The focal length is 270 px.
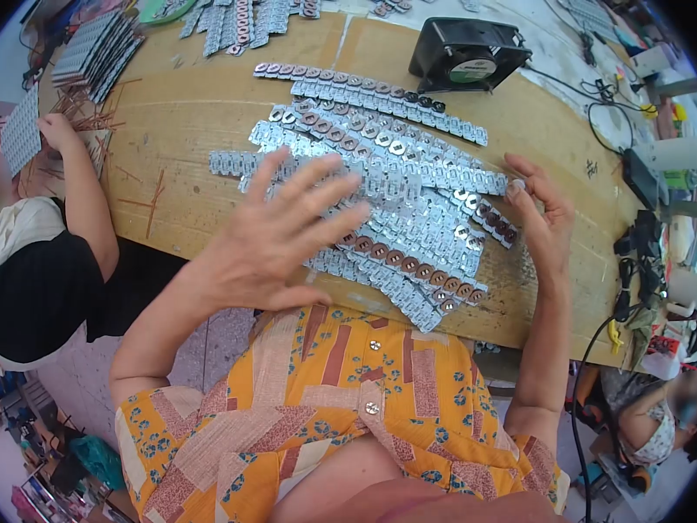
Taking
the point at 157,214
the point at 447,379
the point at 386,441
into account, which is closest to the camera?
the point at 386,441

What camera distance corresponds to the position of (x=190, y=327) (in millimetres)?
240

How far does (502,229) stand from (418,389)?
0.217 metres

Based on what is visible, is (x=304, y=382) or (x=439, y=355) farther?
(x=439, y=355)

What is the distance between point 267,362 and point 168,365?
0.158 meters

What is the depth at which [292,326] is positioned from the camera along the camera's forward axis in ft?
0.960

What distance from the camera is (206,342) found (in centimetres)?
116.2

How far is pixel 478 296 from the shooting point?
282 mm

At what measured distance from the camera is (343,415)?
198 millimetres

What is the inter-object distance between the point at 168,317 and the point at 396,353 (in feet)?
0.831

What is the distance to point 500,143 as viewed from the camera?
28.7cm

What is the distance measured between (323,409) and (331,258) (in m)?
0.171

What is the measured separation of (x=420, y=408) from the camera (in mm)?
211

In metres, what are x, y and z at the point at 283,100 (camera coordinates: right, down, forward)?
(-0.079, -0.202, 0.286)

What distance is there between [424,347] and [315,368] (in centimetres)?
13.4

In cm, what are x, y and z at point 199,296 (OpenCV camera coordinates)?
(-14.3, 3.2, 22.7)

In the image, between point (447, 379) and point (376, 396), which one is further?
point (447, 379)

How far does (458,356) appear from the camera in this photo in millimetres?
281

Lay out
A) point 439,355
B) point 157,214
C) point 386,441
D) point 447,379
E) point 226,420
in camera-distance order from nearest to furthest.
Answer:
point 386,441, point 226,420, point 447,379, point 439,355, point 157,214

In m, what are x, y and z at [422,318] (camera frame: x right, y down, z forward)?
(0.089, 0.068, 0.310)

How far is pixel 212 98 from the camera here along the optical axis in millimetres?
287

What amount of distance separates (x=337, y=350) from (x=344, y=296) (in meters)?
0.073

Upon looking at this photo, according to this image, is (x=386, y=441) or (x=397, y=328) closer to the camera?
(x=386, y=441)
